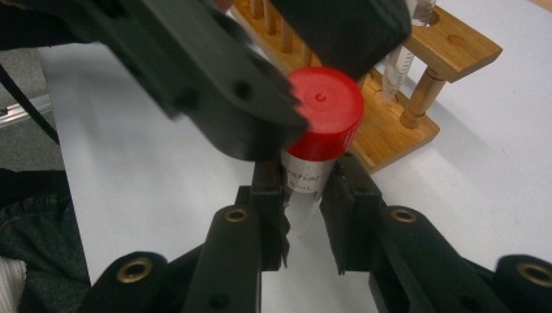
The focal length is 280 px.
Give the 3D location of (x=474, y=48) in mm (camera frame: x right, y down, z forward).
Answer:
(108, -58, 153)

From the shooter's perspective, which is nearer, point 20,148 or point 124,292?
point 124,292

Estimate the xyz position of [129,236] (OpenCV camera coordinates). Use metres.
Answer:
(-0.096, 0.053, 0.184)

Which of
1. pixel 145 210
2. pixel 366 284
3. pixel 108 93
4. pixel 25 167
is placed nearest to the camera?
pixel 366 284

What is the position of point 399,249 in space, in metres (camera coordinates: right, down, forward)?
(0.025, 0.019, 0.058)

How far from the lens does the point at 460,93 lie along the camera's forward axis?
0.826 feet

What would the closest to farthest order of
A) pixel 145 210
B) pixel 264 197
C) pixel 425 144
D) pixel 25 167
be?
pixel 264 197 < pixel 145 210 < pixel 425 144 < pixel 25 167

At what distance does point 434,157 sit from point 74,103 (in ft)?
0.996

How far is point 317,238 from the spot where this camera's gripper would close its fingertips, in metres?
0.088

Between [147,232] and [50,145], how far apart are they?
1121 millimetres

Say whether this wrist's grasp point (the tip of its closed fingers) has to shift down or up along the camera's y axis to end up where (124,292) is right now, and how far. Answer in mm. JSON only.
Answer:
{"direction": "down", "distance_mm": 18}

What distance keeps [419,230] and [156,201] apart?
0.178m

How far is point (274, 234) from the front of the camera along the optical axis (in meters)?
0.076

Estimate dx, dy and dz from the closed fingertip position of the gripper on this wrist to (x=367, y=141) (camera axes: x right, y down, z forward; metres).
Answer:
(0.058, -0.017, 0.094)

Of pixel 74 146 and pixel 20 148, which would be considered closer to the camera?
pixel 74 146

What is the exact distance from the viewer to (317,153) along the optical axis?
62mm

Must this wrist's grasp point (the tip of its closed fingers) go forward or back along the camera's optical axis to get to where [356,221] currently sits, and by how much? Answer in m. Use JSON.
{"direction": "back", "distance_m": 0.039}

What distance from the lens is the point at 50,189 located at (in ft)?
0.947

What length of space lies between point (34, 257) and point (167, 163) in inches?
6.09

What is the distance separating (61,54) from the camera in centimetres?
28.2

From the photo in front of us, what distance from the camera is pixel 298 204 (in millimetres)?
92

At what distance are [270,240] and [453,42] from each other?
0.153 metres

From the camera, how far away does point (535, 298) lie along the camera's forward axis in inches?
1.90

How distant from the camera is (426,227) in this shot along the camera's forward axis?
0.065m

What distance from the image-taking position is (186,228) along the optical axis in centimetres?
18.7

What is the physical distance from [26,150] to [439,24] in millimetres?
1310

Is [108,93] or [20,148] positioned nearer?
[108,93]
